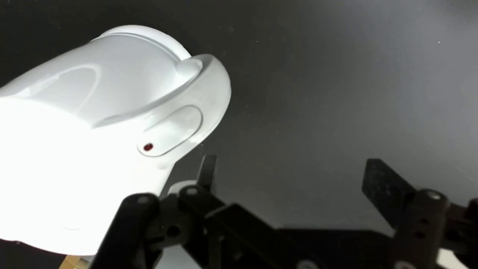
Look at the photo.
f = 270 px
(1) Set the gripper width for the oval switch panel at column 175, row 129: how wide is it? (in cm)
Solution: About 1.7 cm.
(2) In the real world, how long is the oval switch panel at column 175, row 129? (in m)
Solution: About 0.040 m.
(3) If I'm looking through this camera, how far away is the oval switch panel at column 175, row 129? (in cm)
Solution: It's roughly 15.3 cm from the lens.
